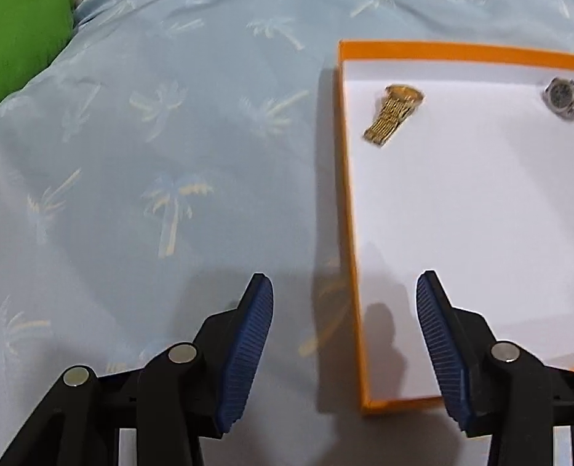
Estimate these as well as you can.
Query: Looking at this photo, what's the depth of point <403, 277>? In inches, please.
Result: 6.0 inches
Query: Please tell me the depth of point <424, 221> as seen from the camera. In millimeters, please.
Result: 168 millimeters
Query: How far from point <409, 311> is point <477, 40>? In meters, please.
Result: 0.222 meters
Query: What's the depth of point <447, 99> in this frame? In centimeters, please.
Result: 21.2 centimeters
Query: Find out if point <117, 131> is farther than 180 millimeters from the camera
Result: yes
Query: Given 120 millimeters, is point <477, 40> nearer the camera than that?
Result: no
